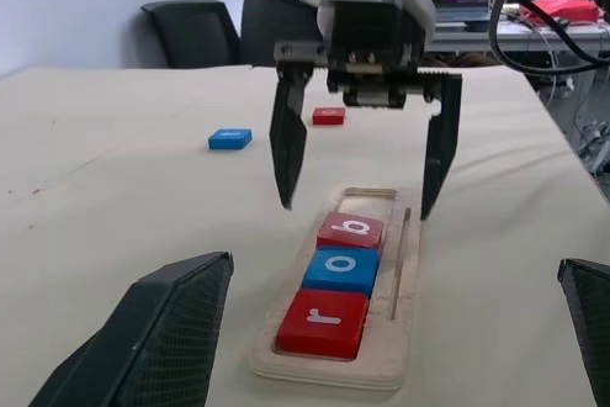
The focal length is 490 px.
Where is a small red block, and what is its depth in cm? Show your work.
Position in the image: (322, 324)
Edge pixels: (285, 319), (363, 328)
Apparent size = √((363 − 285)² + (328 − 319)²) = 79 px
True size ≈ 3.0 cm
Depth = focal length × true size ÷ apparent size = 490 × 3.0 ÷ 79 = 18.6 cm
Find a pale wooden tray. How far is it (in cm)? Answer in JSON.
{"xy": [377, 368], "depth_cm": 17.0}
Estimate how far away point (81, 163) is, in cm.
38.9
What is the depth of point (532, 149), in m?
0.395
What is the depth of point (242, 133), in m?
0.409
